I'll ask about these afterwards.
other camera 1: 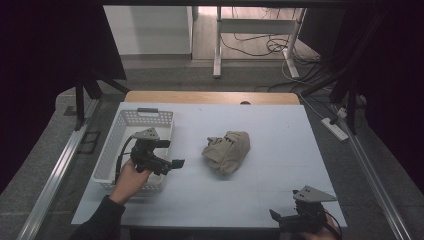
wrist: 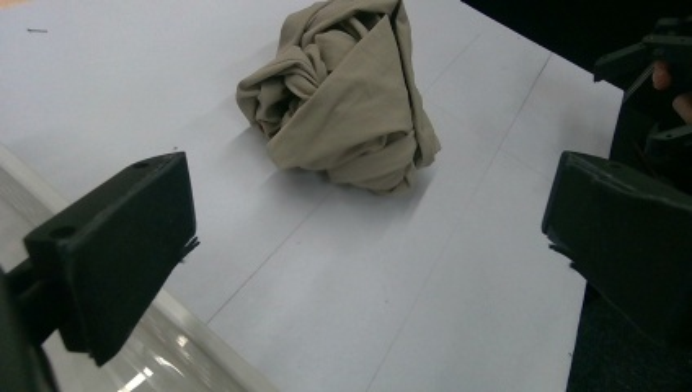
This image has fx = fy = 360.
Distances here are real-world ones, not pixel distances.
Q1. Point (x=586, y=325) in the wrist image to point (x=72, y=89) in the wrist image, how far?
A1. The distance is about 41.7 cm.

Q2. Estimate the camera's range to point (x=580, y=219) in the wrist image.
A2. Somewhere near 7.8 cm.

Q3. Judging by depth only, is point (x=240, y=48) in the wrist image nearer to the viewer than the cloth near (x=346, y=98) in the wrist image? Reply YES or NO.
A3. NO.

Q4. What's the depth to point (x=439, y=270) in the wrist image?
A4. Maybe 25.2 cm.

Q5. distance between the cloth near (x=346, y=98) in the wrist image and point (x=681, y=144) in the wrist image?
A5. Approximately 26.6 cm.

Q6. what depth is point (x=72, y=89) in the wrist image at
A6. Around 26.0 cm.

